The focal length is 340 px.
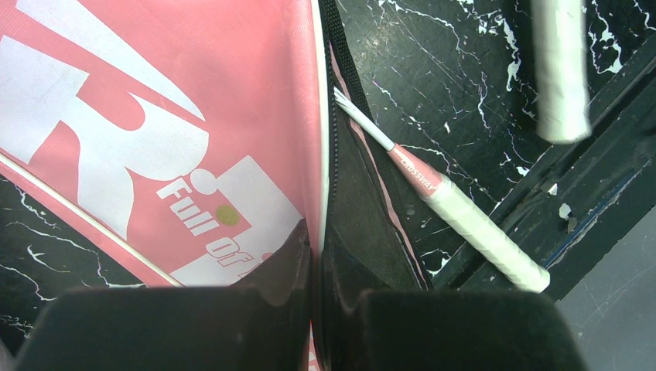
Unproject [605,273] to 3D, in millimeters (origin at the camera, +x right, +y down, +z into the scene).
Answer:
(302, 90, 352)

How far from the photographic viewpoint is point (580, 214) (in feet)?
1.031

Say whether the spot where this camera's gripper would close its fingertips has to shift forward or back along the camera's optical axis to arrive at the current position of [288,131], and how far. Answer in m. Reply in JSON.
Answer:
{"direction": "forward", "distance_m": 0.051}

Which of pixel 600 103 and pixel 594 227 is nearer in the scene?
pixel 600 103

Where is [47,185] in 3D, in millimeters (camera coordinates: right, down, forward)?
(-161, -2, 195)

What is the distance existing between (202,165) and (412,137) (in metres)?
0.145

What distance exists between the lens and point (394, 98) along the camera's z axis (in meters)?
0.228

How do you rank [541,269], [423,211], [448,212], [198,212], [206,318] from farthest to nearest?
[541,269] > [423,211] > [448,212] > [198,212] > [206,318]

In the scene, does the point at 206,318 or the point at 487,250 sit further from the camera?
the point at 487,250

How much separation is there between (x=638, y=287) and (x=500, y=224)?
0.229m

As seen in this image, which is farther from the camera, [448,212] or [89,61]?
[448,212]

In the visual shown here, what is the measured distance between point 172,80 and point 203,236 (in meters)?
0.099

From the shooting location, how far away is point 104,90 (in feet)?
0.594

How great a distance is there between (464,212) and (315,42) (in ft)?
0.623

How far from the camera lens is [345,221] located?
24.6 cm

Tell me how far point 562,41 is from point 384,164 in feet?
0.443

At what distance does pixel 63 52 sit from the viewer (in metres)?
0.172

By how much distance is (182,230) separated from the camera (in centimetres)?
22.0

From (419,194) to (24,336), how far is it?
291mm

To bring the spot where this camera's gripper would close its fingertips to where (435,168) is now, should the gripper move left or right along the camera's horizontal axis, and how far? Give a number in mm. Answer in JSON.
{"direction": "right", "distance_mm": 89}

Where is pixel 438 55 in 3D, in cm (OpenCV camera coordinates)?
(7.9, -9.0, 22.5)

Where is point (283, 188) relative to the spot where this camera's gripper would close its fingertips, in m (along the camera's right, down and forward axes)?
(-0.023, -0.018, 0.069)

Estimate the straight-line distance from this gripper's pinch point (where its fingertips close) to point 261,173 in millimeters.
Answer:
77

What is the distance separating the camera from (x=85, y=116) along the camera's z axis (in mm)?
185

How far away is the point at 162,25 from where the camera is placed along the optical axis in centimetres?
17.5

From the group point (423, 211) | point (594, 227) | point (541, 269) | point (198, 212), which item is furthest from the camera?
point (594, 227)

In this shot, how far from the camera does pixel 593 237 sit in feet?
1.071
